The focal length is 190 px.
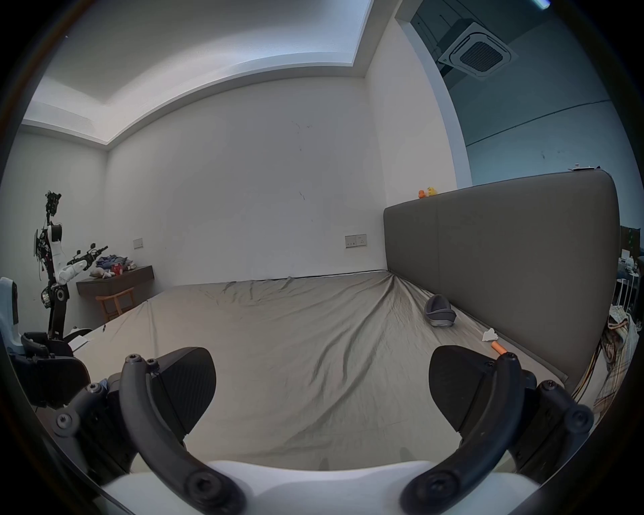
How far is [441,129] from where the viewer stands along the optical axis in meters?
0.645

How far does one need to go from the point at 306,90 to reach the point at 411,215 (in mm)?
1449

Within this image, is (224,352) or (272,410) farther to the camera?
(224,352)

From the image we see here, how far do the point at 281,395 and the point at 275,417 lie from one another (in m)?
0.071

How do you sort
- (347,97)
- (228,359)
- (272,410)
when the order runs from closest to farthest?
(272,410) → (228,359) → (347,97)

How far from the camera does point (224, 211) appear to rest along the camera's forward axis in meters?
1.410

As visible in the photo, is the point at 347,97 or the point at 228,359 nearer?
the point at 228,359

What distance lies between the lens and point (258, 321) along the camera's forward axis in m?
0.800

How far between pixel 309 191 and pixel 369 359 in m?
1.262

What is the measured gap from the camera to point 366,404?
34.0cm

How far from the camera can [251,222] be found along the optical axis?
143.9 centimetres

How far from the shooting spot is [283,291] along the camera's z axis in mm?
1194

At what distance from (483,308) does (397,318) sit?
1.129 feet

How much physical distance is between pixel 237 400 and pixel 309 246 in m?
1.223

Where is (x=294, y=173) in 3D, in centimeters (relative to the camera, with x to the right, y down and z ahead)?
(-21.4, -66.7, 139.8)

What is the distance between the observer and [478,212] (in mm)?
504

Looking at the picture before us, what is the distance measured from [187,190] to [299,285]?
4.309ft

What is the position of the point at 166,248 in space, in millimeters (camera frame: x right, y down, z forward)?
(-1477, -93, 1410)

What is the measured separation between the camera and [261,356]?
55.1cm

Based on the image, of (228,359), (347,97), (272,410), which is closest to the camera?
(272,410)

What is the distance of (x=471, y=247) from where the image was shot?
55.8cm

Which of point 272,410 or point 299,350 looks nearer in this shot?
point 272,410

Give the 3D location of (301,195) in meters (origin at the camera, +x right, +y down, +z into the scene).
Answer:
(-0.164, -0.487, 1.428)
